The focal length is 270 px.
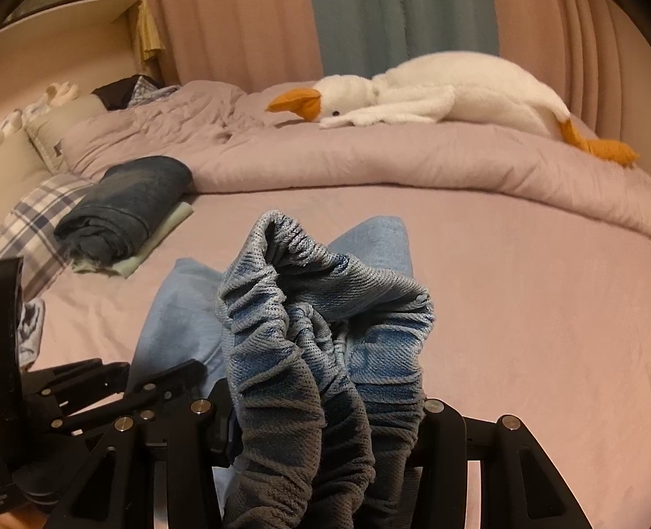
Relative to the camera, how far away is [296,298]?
8.9 cm

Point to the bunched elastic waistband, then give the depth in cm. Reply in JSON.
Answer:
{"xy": [318, 335], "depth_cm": 9.0}

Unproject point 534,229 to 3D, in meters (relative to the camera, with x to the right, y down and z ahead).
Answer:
(0.249, -0.046, 0.255)

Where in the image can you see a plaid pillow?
(31, 220)

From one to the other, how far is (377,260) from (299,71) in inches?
45.13

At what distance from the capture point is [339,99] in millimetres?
508

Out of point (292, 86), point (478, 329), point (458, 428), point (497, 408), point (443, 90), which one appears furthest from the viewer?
point (292, 86)

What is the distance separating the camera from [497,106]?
382mm

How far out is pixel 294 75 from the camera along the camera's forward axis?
3.092 ft

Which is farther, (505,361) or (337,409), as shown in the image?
(505,361)

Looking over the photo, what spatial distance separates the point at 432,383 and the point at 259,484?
0.133m

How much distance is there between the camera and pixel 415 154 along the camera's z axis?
33.3 centimetres

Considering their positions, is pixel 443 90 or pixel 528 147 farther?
pixel 443 90

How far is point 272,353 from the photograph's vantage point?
7.0cm

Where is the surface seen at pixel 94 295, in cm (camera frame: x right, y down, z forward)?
(-32.2, 3.7, 27.9)

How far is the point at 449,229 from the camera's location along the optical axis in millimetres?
276

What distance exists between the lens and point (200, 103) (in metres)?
0.769

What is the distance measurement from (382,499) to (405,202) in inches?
12.40

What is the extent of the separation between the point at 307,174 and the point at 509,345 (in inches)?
12.68
